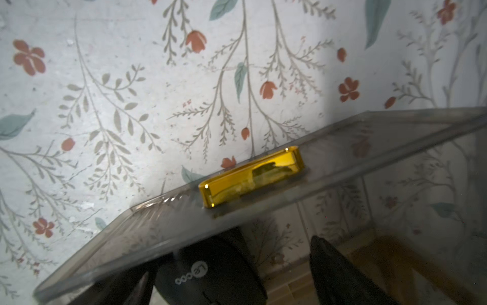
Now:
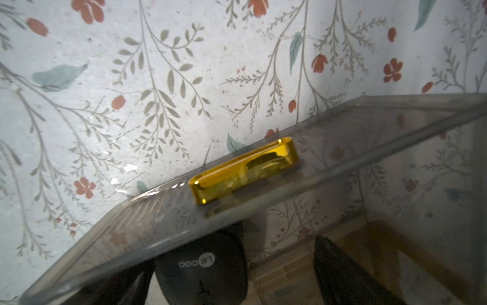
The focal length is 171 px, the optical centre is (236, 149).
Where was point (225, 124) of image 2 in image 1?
[178, 156]
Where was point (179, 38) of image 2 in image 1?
[120, 80]
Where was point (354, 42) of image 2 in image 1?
[301, 66]
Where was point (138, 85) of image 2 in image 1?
[86, 127]
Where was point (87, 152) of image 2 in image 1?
[43, 193]
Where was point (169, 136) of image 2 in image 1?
[122, 172]
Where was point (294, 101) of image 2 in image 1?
[246, 129]
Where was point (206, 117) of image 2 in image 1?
[157, 151]
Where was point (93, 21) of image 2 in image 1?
[36, 72]
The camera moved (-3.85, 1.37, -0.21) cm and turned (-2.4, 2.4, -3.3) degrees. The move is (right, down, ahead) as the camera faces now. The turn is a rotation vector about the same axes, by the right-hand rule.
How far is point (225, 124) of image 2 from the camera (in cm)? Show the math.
Match in image 1: (178, 156)
Lens distortion: small
Corrected for the turn = (178, 156) rotated by (2.4, -2.4, 3.3) degrees = (170, 145)
Disparity in x = 170 - 225 = -55 px
Pixels from centre = 170 - 236 = -66 px
Depth = (focal length * move right - pixels from centre * move ahead) / disparity = (171 * (-3.85) - (-66) * (-0.21)) / (-55) = (-658.35 - 13.86) / (-55) = -672.21 / (-55) = 12.2 cm
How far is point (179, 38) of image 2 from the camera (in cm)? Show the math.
Match in image 1: (120, 80)
Lens distortion: small, but non-square pixels can throw off triangulation
Estimated depth ~ 10.1 cm
